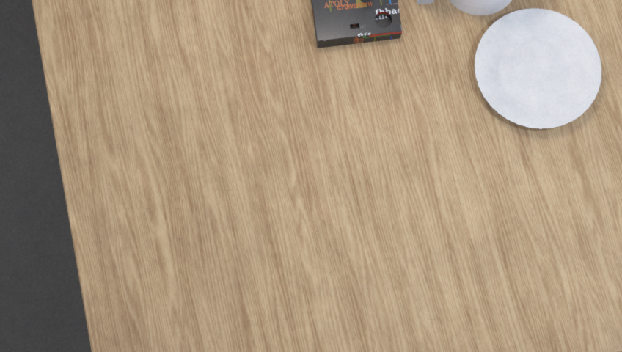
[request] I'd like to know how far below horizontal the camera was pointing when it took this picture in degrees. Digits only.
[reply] 79
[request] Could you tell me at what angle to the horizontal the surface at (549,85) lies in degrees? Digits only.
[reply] 0
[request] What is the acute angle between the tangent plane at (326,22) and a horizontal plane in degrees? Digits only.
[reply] 0
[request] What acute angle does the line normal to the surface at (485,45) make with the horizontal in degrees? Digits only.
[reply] 61
